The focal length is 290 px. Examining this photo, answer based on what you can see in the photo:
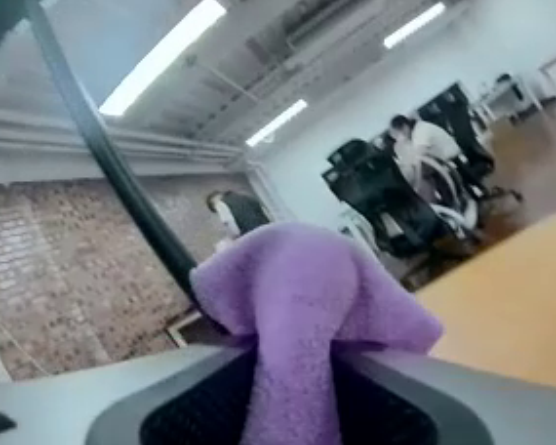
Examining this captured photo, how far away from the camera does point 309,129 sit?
448.3cm

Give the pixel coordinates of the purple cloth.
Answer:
(287,365)

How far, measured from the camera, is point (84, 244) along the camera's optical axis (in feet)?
7.373

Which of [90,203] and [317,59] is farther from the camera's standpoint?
[317,59]

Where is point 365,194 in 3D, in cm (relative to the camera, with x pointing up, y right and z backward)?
(16.6, 53.0, -172.1)

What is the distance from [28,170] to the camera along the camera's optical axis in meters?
2.004

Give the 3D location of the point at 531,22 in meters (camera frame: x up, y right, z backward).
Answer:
(2.511, 3.292, -2.503)

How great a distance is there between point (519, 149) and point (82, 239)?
4.511 meters

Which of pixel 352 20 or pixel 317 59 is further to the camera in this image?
pixel 317 59

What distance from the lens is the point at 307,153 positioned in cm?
459.1

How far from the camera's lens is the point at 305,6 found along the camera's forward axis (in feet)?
9.147

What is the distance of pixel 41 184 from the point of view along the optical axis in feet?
6.955

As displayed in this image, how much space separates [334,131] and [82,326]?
4040 mm

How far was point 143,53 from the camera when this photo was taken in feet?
7.530

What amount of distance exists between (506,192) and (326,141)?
295.1cm

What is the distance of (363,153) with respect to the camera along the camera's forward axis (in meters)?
1.596

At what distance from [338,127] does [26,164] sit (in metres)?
3.992
